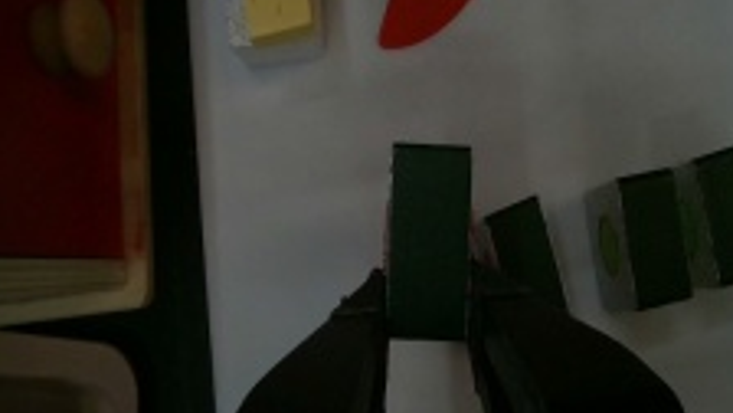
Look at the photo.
Which thirds line would the green sushi roll have to cross the centre of the frame to reach: left or right?
A: right
B: left
Answer:
B
Suppose the green sushi roll gets flicked horizontally so it leaves the picture as soon as possible. Does it go right or left?
A: right
B: left
Answer:
A
